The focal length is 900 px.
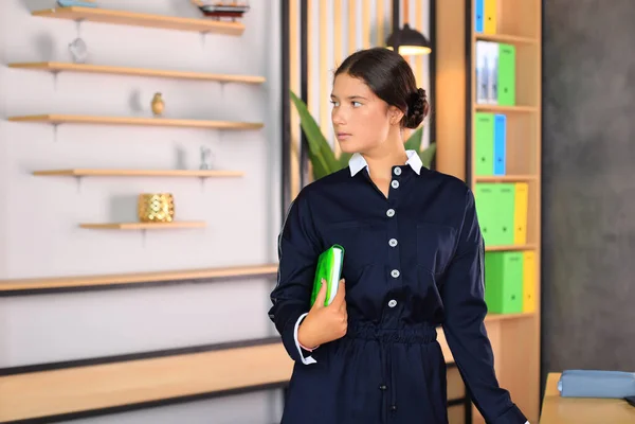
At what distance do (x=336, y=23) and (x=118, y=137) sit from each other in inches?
47.8

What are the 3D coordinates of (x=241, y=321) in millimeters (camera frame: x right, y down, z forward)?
(-352, 510, 4195)

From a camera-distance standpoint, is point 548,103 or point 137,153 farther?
point 548,103

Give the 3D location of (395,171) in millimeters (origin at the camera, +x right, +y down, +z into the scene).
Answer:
(143, -75, 1662)

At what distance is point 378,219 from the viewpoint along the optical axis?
164cm

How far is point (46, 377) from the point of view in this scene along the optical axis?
338 cm

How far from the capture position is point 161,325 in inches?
156

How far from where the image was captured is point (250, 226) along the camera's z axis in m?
4.20

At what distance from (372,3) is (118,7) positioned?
1353 millimetres

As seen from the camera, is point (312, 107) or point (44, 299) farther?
point (312, 107)

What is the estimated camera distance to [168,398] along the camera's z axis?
3637 mm

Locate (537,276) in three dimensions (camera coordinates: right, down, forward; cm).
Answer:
(113, 33, 462)

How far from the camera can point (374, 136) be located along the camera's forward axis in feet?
5.25

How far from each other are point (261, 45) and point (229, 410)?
1705mm

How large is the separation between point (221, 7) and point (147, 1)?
0.32 m

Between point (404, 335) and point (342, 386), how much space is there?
0.14 metres

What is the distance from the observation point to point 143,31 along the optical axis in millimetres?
3881

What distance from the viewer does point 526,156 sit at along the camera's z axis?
465 centimetres

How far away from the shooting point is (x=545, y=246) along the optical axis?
468 centimetres

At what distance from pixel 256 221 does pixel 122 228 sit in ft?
2.53

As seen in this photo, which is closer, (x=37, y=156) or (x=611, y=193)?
(x=37, y=156)
